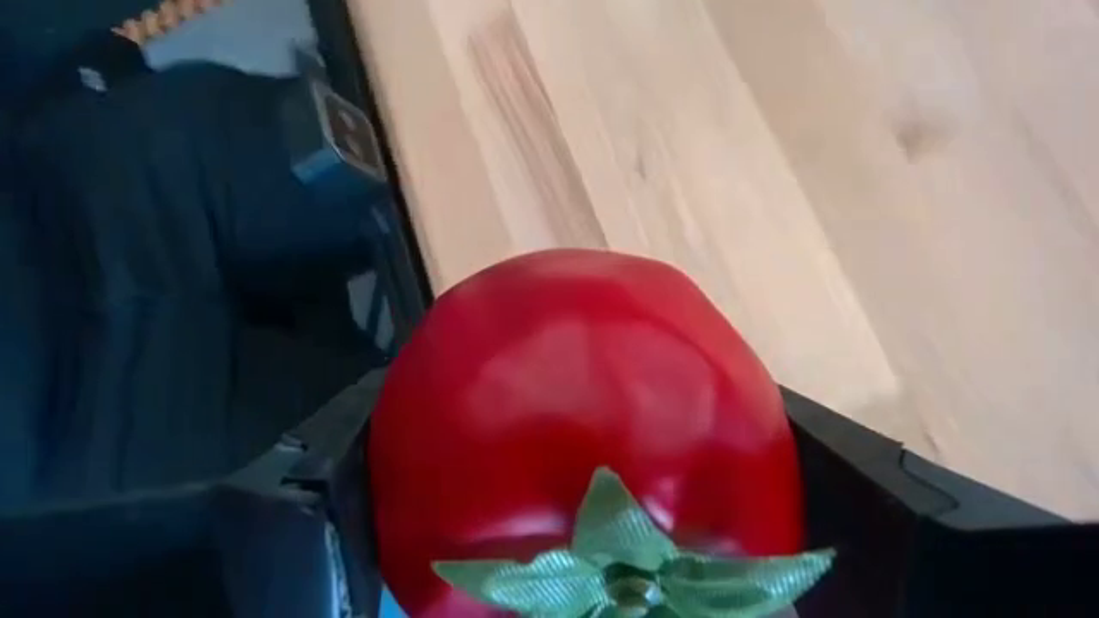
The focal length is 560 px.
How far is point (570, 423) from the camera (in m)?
0.07
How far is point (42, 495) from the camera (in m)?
0.37
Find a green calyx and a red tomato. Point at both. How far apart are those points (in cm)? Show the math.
Green calyx: pixel (624, 575), depth ≈ 6.3 cm
Red tomato: pixel (574, 369), depth ≈ 6.8 cm
Offset in the image plane ≈ 2.4 cm
Depth offset = 6.8 − 6.3 = 0.5 cm
Total distance = √(offset in the image plane² + depth offset²) = √(2.4² + 0.5²) = 2.5 cm
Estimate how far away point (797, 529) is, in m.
0.08
